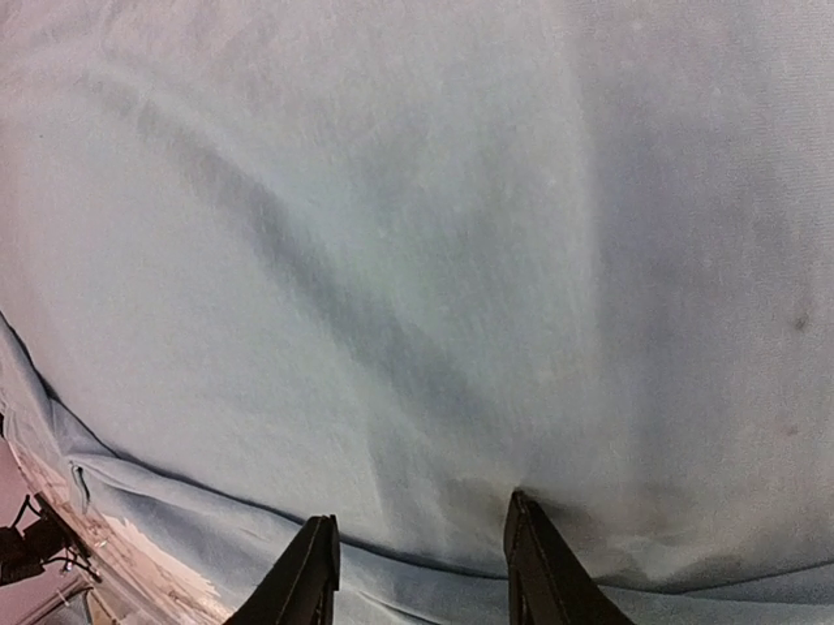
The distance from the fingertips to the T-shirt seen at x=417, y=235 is 0.067m.
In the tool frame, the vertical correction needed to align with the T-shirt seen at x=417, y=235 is 0.062m up.
